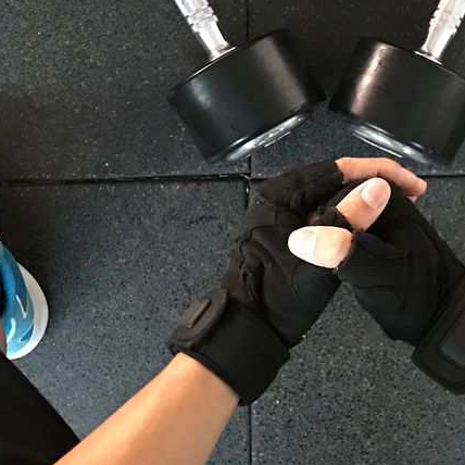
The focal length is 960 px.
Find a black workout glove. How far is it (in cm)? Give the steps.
Position in the image: (264, 286)
Endpoints: (223, 377), (317, 163)
Apparent span = √((317 - 223)² + (377 - 163)²) = 234 px
True span ≈ 18.8 cm
Depth = focal length × true span / apparent span = 960 × 18.8 / 234 = 77.1 cm
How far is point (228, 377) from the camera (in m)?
0.761
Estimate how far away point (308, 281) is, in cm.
75.9
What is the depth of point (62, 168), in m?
0.992
